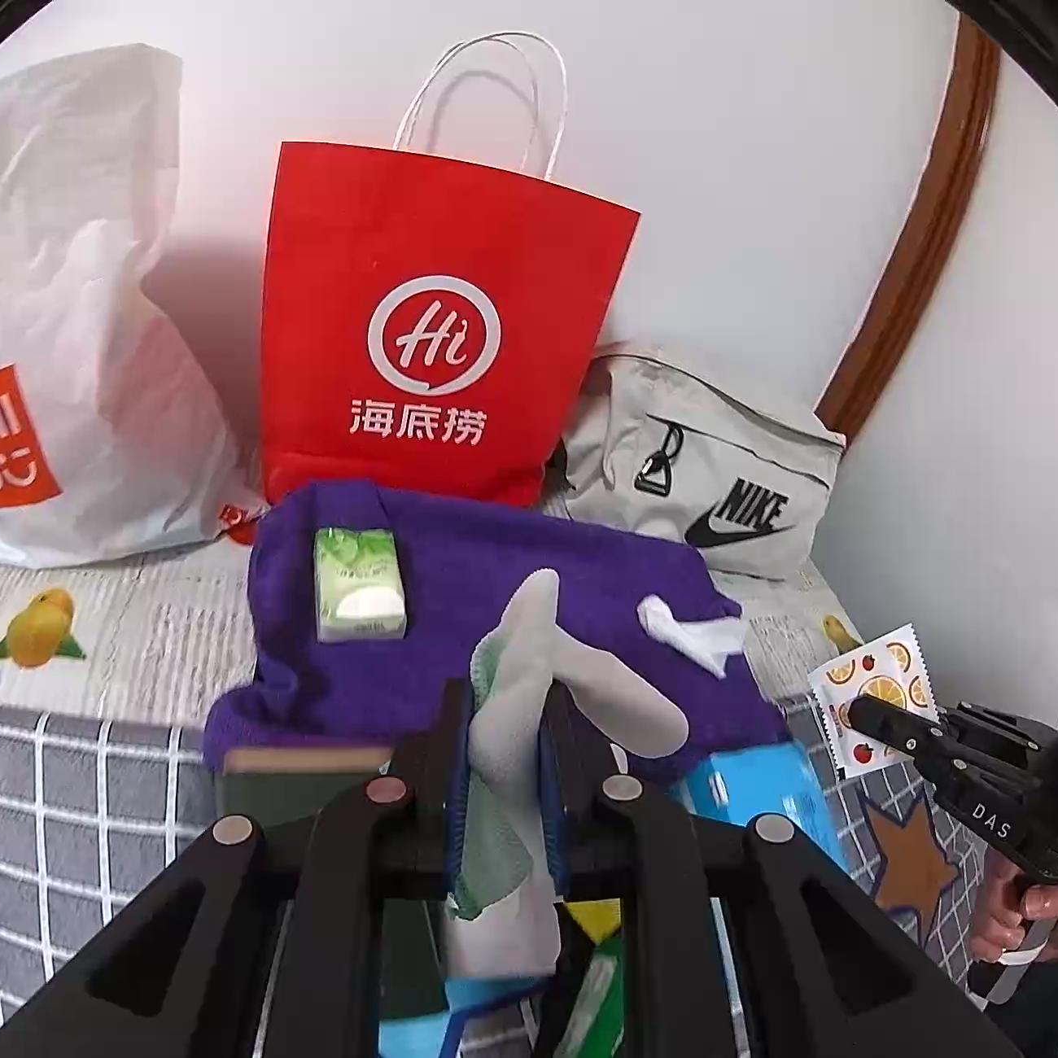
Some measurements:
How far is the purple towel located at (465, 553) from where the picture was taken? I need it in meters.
The depth is 0.383 meters.
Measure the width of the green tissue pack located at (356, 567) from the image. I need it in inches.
Somewhere near 2.1 inches.
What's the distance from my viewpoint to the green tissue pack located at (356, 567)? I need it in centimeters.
The camera is 30.7 centimeters from the green tissue pack located at (356, 567).
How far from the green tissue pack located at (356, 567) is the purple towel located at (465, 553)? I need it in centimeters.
That's roughly 10.0 centimeters.
